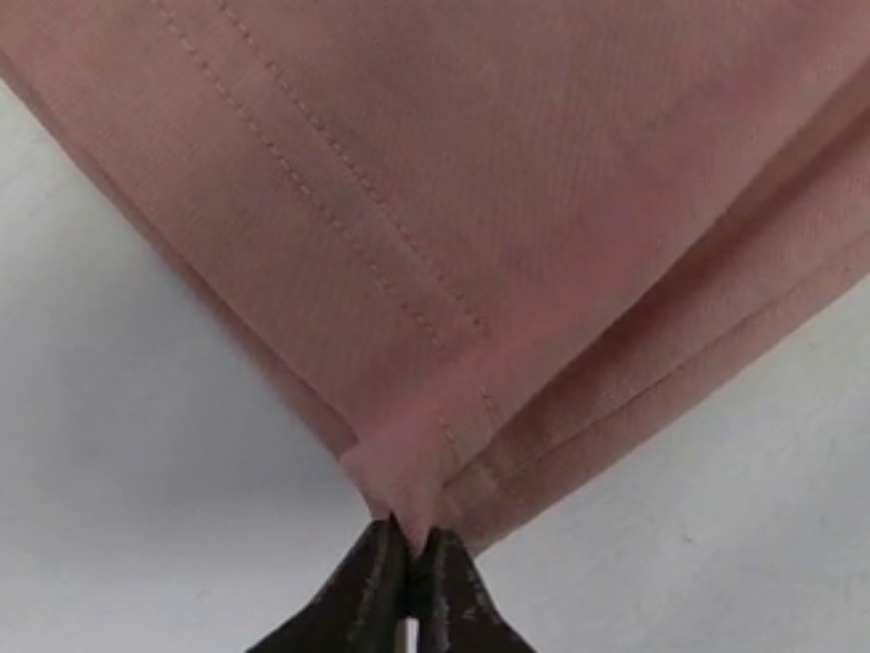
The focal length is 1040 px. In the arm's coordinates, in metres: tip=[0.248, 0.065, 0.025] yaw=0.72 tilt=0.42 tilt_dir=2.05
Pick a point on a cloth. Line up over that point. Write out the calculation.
Cloth: pixel (513, 102)
Going straight down, the gripper lands at: (415, 512)
Offset right in the image ≈ 0.014 m
Offset up in the image ≈ 0.060 m
Image right, in the arm's axes = (cos(yaw), sin(yaw)) = (cos(0.72), sin(0.72)) = (0.752, 0.659)
Image up, in the arm's axes = (-sin(yaw), cos(yaw)) = (-0.659, 0.752)
Move = offset right × image right + offset up × image up = 0.014 × (0.752, 0.659) + 0.060 × (-0.659, 0.752) = (-0.029, 0.054) m
Target = tip + move = (0.248, 0.065) + (-0.029, 0.054) = (0.219, 0.119) m
Distance to move = √((-0.029)² + 0.054²) = 0.061 m
Lined up already (within 0.02 m)? 0.061 ≥ 0.02, so no
